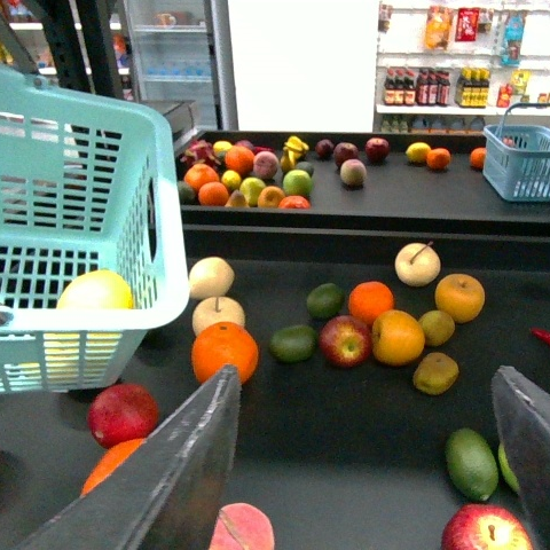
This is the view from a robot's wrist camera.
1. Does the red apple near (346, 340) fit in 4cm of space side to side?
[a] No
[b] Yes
a
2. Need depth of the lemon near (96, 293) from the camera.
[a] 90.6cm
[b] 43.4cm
b
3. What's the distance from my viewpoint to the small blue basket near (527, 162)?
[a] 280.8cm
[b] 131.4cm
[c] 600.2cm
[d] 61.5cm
b
